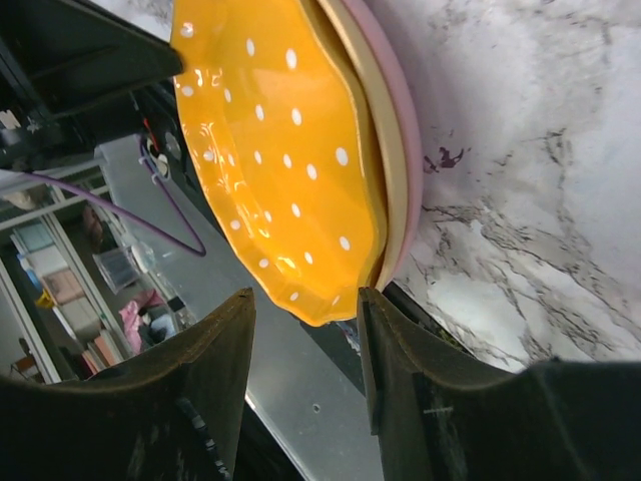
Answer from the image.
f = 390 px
[request] How far back from the lens is the tan plate at <366, 110> (cm)? Use a full sentence.
[reply] The depth of the tan plate at <366, 110> is 13.9cm.
[request] Quick one: the surface at <535, 333> nearer the lens than the surface at <280, 193>?
[reply] Yes
[request] State how much farther from the camera the surface at <81, 296> is than the surface at <175, 103>. Answer in cm. Use a full sentence.
[reply] Along the viewing axis, the surface at <81, 296> lies beyond the surface at <175, 103> by 181.3cm.
[request] Let me know whether the surface at <177, 168> is farther from the camera than 30cm.
[reply] Yes
[request] Seen from the camera, which is farther off, the surface at <324, 458> or the surface at <472, 73>? Use a full sentence.
[reply] Of the surface at <324, 458> and the surface at <472, 73>, the one sitting further away is the surface at <324, 458>.
